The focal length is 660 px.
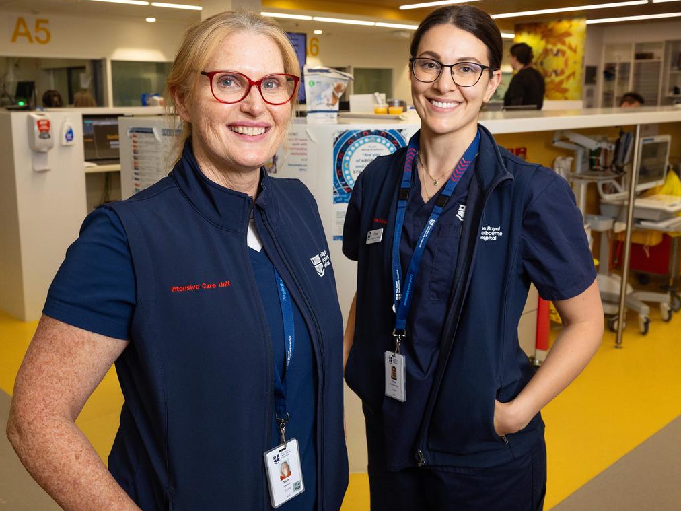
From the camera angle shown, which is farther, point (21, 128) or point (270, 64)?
point (21, 128)

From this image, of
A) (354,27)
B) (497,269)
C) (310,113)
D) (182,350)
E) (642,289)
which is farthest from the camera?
(354,27)

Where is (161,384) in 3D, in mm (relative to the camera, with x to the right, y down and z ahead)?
(-282, 204, 1051)

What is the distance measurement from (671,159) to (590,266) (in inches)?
212

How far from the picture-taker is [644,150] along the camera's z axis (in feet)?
15.5

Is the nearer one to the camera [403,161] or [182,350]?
[182,350]

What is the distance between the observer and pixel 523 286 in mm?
1563

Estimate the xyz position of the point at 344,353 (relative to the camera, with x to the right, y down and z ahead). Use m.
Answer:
(0.01, 0.27, 1.83)

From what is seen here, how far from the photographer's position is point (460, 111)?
156 centimetres

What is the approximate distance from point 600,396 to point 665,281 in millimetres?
2784

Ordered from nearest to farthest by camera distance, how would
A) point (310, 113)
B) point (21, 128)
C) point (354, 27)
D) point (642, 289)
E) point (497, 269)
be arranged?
point (497, 269) < point (310, 113) < point (21, 128) < point (642, 289) < point (354, 27)

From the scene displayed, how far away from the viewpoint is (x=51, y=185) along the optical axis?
5098 millimetres

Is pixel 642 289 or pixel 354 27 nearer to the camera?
pixel 642 289

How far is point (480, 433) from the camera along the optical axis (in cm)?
150

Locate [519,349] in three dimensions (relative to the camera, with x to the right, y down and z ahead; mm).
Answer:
(444, 233, 1646)

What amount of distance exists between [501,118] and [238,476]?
9.19 ft

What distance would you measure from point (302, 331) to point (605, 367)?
353cm

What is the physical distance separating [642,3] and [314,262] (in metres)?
11.0

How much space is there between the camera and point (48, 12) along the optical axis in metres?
9.73

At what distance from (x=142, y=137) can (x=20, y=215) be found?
195 centimetres

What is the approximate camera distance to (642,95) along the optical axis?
48.6 feet

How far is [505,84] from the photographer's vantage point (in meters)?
13.7

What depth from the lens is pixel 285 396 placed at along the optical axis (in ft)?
3.90
